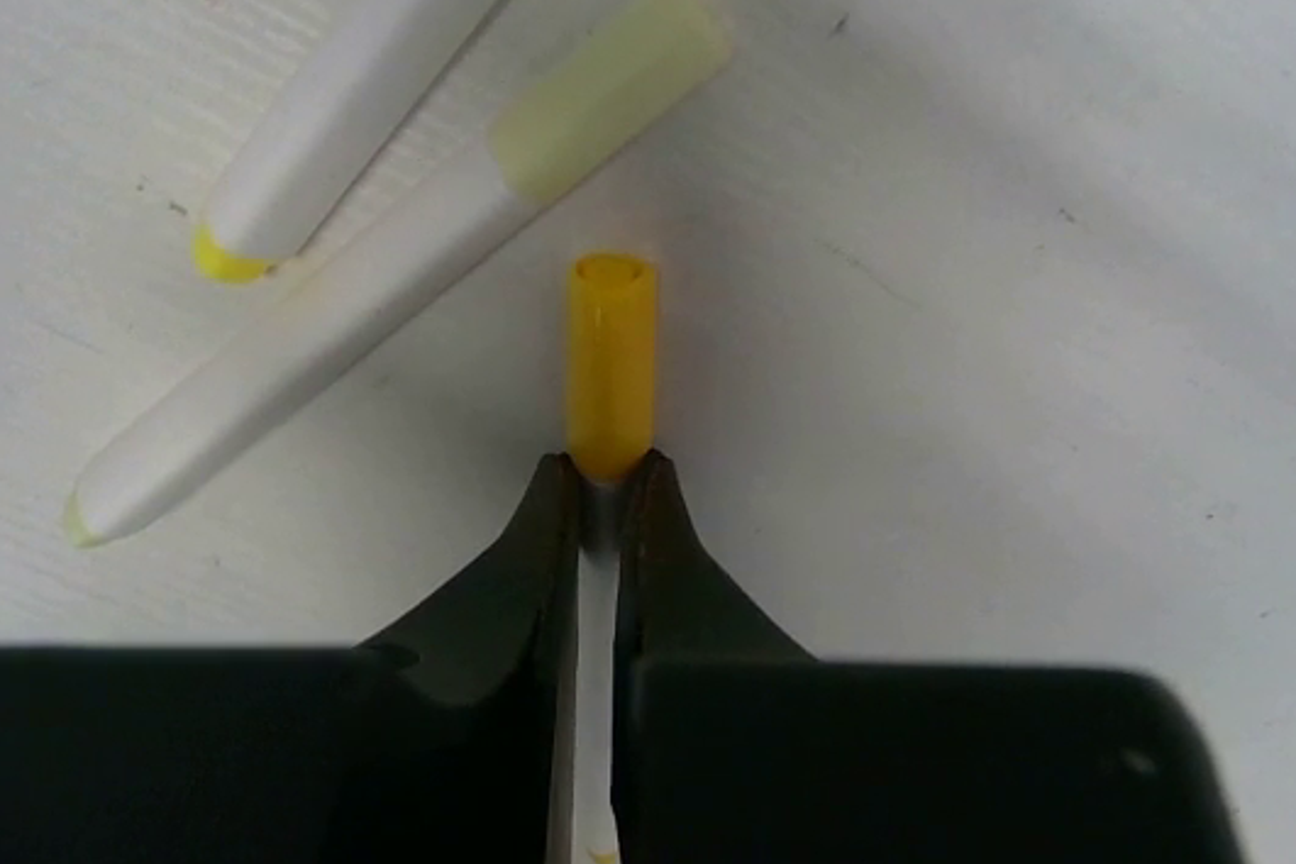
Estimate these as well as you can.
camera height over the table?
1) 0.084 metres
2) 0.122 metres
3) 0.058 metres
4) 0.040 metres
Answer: 2
